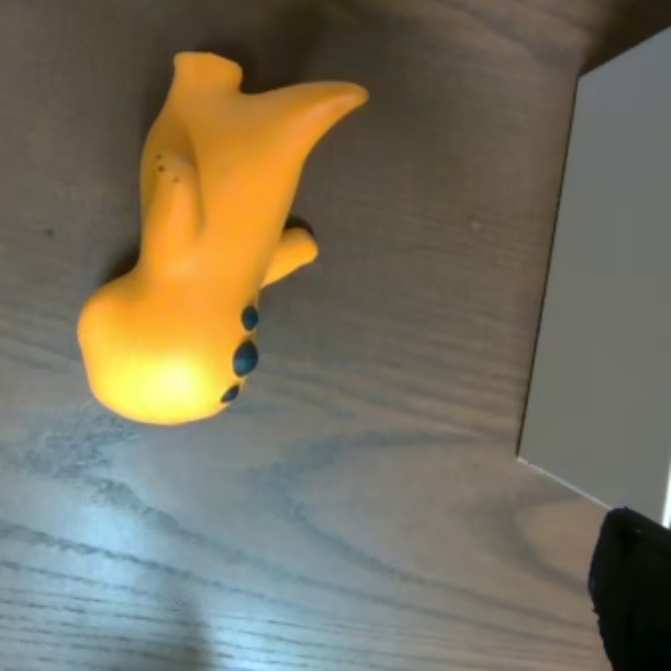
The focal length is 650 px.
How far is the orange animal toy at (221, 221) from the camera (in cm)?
23.9
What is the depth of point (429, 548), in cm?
30.9
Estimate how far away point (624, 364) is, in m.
0.242
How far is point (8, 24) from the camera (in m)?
0.274
